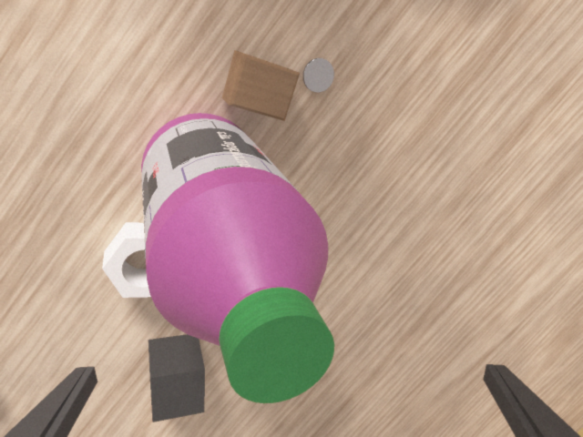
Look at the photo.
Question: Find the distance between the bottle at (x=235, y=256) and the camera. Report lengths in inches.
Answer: 5.1 in

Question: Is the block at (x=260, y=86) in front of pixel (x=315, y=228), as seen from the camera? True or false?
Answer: False

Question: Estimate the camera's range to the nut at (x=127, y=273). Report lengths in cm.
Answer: 25.0 cm

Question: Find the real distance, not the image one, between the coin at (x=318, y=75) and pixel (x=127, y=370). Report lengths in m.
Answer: 0.231 m

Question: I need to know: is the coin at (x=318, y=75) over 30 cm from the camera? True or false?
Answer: False

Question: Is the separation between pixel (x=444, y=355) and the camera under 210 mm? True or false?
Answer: False

